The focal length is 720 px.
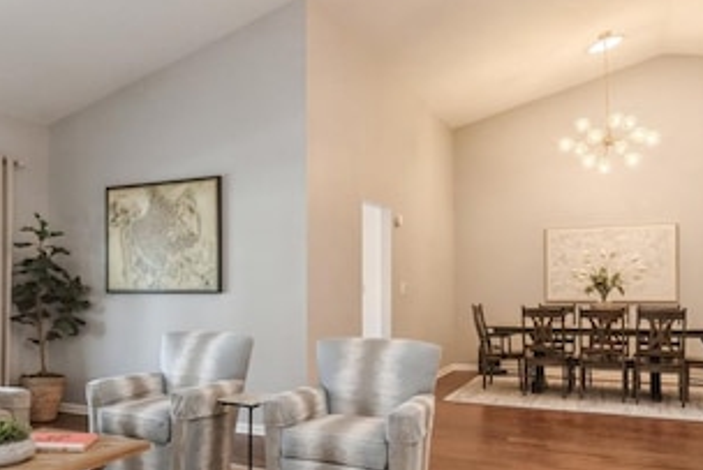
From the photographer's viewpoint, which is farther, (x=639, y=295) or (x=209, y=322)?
(x=639, y=295)

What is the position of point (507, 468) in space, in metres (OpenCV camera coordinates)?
(0.96, 1.48, 4.77)

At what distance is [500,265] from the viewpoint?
34.1 feet

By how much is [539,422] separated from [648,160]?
4.71m

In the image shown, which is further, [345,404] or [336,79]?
[336,79]

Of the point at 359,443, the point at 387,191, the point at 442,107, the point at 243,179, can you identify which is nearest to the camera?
the point at 359,443

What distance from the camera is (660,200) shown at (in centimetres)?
976

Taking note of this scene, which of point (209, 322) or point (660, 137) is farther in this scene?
point (660, 137)

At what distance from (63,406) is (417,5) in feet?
15.3

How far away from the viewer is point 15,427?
2.79 m

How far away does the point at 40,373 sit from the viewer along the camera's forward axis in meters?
5.88

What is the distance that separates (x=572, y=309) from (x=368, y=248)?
7.87 ft

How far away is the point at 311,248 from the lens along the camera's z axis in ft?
18.0

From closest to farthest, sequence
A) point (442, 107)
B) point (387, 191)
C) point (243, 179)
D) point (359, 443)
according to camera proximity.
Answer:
point (359, 443) → point (243, 179) → point (387, 191) → point (442, 107)

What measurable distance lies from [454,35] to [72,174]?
3804 mm

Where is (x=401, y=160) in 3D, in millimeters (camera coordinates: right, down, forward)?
(487, -790, 8001)

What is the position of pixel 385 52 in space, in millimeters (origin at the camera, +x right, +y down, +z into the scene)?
(278, -1745, 7132)

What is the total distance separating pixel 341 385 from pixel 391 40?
12.6 ft

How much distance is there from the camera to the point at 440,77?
8276mm

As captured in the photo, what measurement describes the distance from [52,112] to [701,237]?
305 inches

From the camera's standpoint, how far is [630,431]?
6089 millimetres

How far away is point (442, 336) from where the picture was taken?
32.6ft

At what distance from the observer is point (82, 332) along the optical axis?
20.1 feet
